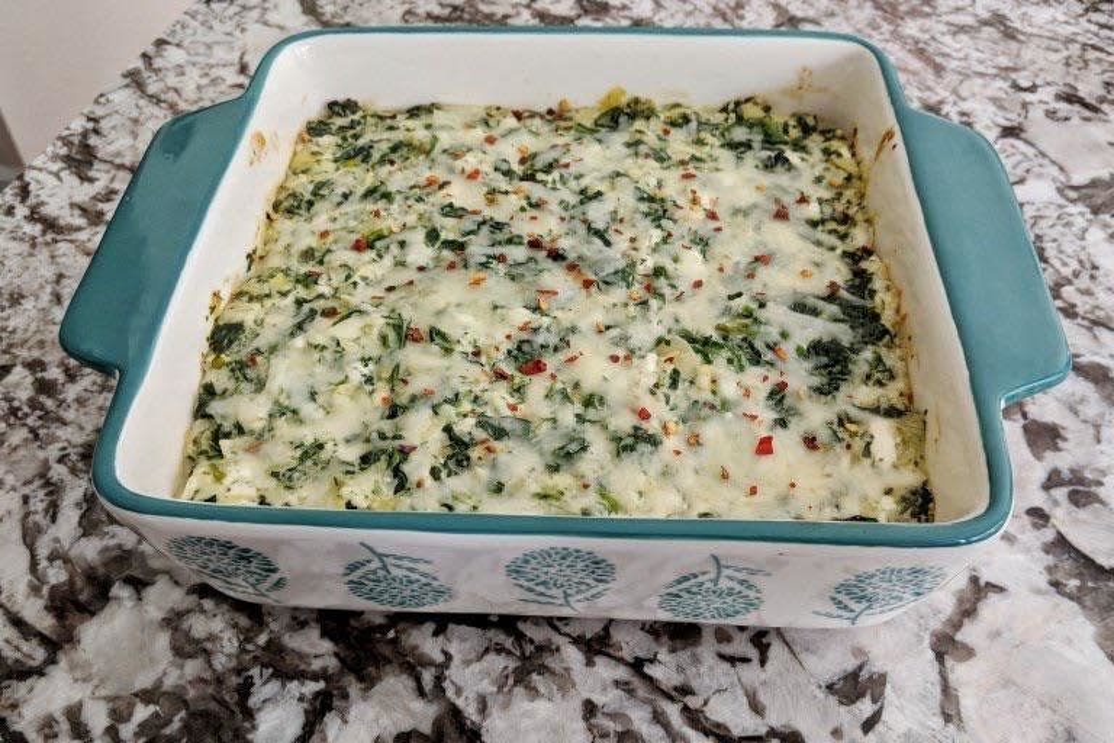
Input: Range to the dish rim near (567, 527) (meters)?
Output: Looks like 0.380 m.
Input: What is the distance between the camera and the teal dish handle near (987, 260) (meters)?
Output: I'd say 0.448 m.
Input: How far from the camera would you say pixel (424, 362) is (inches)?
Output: Looks like 18.5 in.
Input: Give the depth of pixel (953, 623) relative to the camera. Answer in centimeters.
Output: Maybe 45.5 cm.
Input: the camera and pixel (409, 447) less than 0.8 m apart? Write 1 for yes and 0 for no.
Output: 1
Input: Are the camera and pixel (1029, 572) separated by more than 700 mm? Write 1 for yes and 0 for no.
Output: 0
